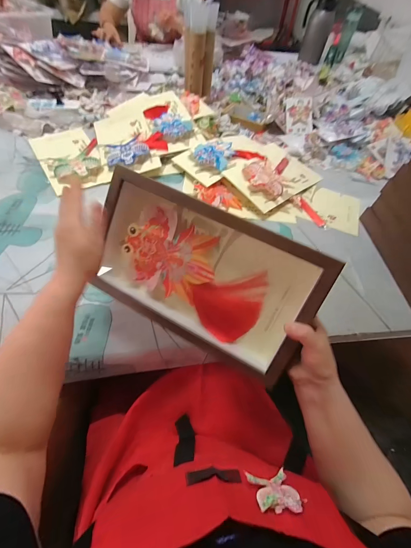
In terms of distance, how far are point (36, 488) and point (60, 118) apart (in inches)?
41.73

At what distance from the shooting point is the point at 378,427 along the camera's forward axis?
1.067 metres

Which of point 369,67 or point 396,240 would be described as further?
point 369,67

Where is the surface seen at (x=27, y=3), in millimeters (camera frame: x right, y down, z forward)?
(-931, -1413, 1290)

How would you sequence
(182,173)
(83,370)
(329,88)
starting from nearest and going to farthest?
(83,370) → (182,173) → (329,88)

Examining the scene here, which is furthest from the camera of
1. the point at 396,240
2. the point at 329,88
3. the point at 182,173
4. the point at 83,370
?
the point at 329,88

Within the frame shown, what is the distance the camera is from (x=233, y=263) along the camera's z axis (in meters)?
0.373

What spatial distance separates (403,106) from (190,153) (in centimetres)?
98.2

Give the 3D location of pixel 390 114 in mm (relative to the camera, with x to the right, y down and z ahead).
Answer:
(793, -685, 1058)

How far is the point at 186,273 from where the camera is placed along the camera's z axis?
0.385 meters

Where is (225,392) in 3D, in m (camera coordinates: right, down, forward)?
(0.041, 0.238, 0.495)

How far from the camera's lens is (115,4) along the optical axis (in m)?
1.477

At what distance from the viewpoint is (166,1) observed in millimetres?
1427

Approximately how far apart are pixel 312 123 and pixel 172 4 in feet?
3.960

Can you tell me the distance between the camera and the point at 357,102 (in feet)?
3.515

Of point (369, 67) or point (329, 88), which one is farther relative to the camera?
point (369, 67)

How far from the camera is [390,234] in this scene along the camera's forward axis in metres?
0.626

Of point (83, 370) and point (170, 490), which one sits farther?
point (83, 370)

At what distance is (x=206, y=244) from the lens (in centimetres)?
37.2

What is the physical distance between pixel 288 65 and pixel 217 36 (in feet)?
1.299

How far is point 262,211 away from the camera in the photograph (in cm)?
67.2

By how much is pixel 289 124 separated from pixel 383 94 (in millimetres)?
420

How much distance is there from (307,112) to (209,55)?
0.439m
